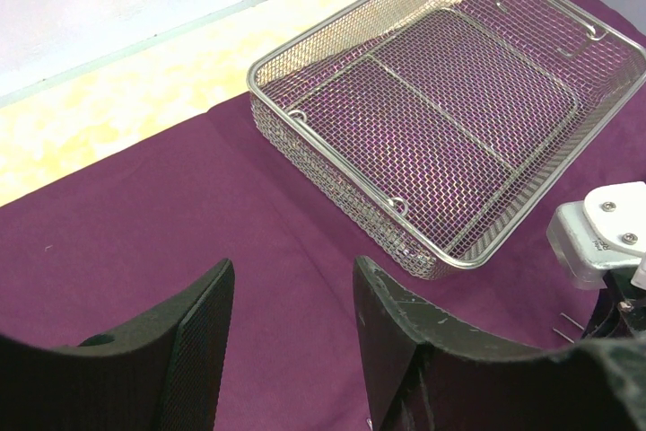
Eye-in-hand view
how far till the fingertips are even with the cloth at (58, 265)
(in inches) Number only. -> 3.6
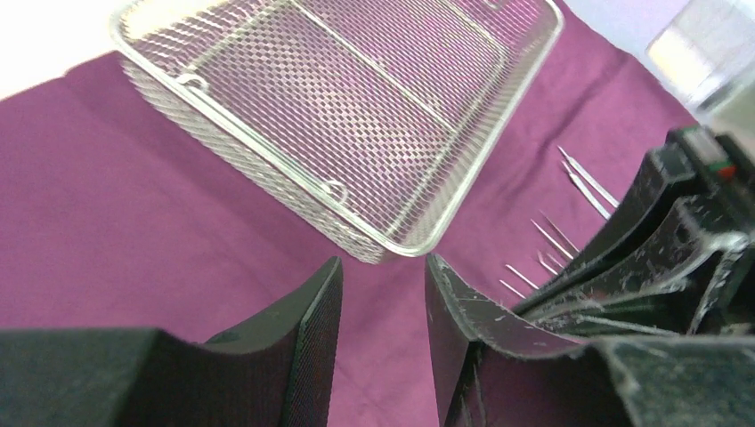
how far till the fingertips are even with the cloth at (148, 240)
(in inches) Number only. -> 2.8
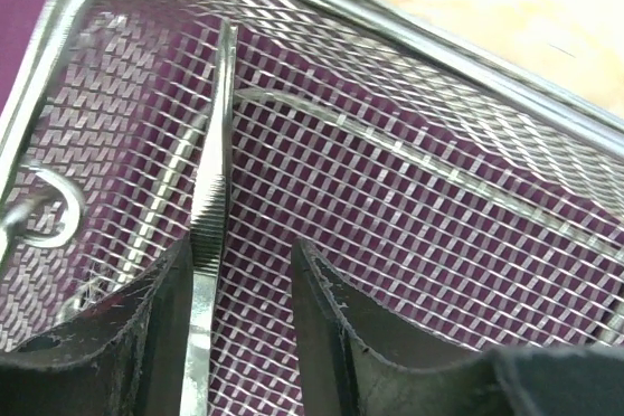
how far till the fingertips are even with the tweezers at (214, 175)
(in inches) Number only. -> 0.7
